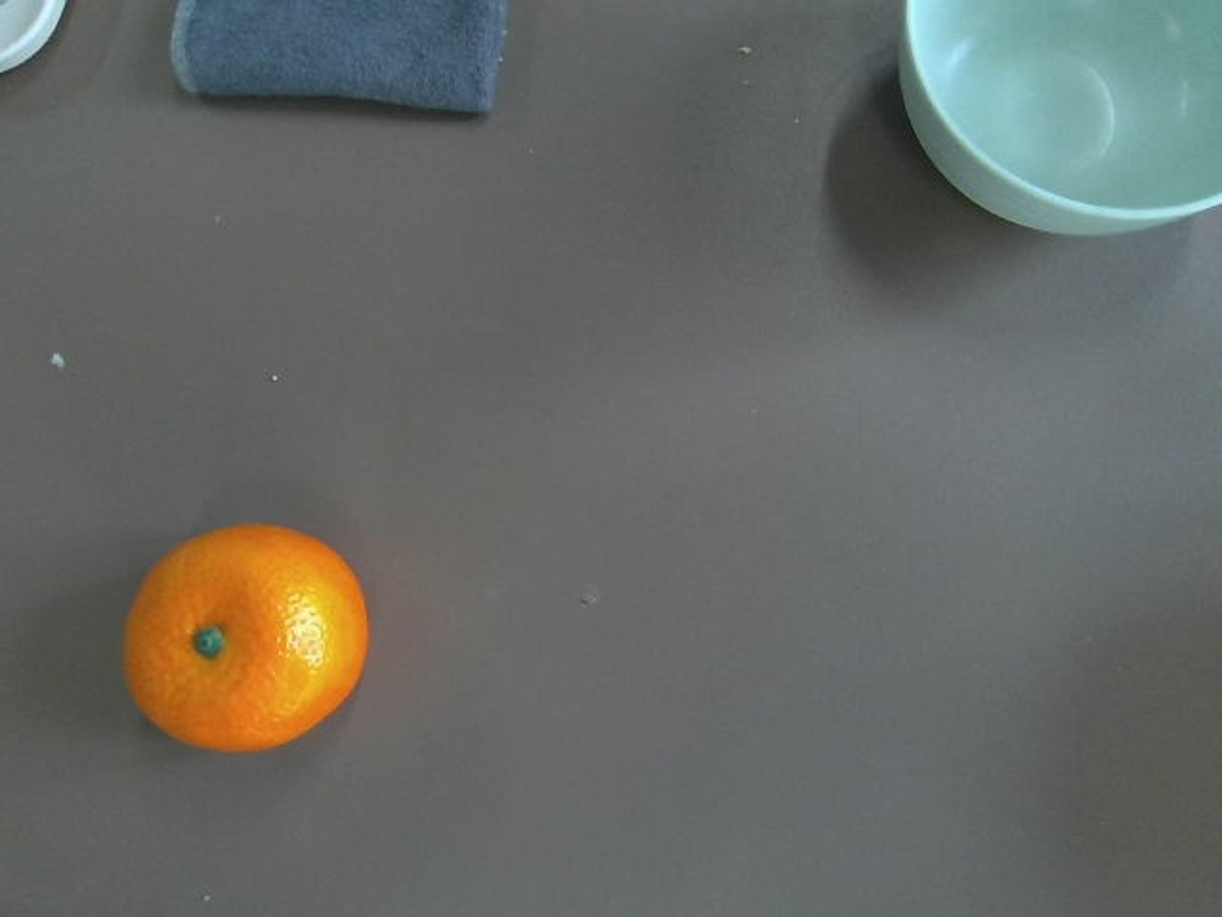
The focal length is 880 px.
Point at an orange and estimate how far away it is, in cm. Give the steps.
Location: (249, 629)
Endpoints: (246, 524), (246, 749)
Apparent span = 749 - 524 = 225 px
Real span: about 6.9 cm
Distance = focal length * real span / apparent span = 880 * 6.9 / 225 = 27.0 cm
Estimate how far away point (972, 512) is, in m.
0.31
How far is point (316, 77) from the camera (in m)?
0.33
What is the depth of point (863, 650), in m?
0.31
